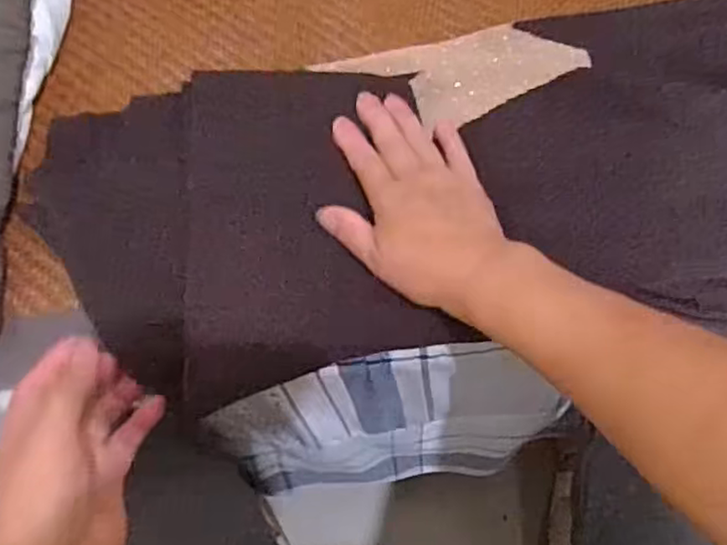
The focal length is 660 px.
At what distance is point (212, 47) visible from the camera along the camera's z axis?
532 mm

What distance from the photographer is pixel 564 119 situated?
17.90 inches

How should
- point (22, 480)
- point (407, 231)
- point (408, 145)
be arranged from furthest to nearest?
point (408, 145) > point (407, 231) > point (22, 480)

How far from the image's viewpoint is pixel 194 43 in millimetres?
533

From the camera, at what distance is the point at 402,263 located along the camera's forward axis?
1.278ft

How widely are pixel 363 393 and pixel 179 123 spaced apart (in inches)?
9.05

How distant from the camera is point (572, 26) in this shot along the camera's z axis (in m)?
0.492

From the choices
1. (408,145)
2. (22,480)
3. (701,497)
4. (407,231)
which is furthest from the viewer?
(408,145)

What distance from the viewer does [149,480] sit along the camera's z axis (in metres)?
0.511

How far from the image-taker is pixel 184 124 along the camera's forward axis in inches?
18.35

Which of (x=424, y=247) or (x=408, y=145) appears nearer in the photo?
(x=424, y=247)

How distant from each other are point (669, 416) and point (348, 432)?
1.043ft

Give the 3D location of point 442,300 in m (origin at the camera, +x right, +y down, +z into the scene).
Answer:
(0.047, 0.016, 0.378)

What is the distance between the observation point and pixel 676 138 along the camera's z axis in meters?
0.435

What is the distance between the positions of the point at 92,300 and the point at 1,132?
123 millimetres

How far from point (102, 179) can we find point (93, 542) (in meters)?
0.225

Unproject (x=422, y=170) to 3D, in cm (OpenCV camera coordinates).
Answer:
(4.0, -6.8, 42.8)

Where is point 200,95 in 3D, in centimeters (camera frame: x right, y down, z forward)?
(-11.3, -12.5, 47.2)

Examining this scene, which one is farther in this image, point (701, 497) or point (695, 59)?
point (695, 59)

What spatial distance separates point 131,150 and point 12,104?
8.3 cm

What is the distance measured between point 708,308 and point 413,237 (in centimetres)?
20.0

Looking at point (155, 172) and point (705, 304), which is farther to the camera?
point (155, 172)

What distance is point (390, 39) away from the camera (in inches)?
20.14
